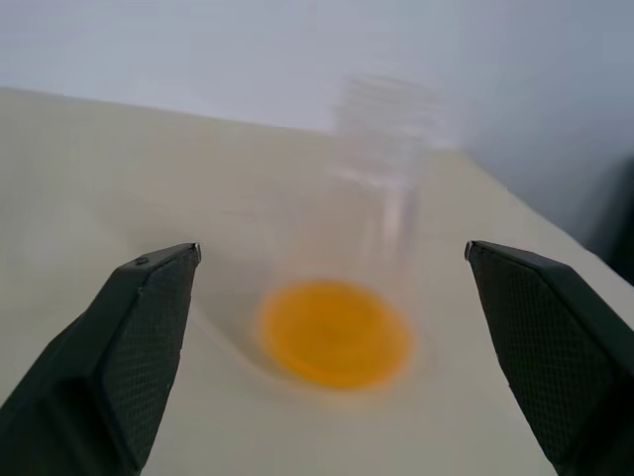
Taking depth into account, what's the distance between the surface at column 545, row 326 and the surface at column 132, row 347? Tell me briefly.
0.072 metres
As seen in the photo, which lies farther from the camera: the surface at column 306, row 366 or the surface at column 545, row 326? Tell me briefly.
The surface at column 306, row 366 is further.
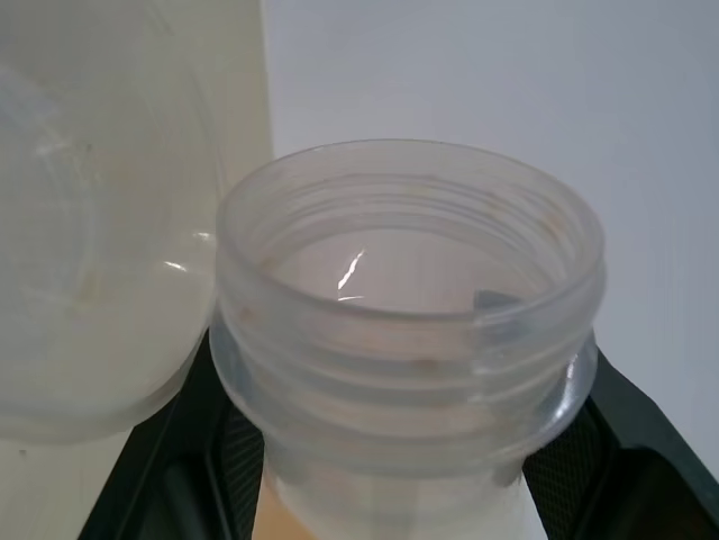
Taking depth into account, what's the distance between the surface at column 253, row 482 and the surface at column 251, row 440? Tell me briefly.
0.010 metres
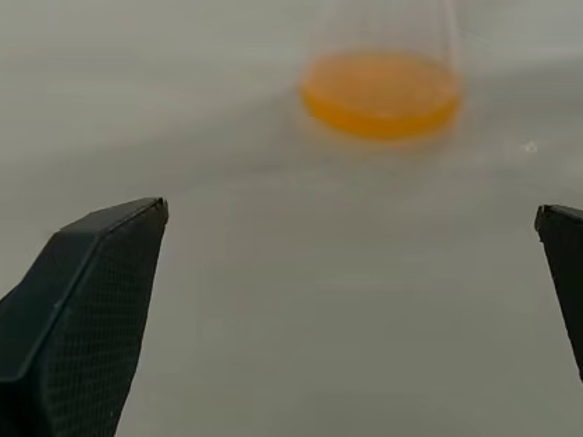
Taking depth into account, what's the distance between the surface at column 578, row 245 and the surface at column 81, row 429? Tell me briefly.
0.077 metres
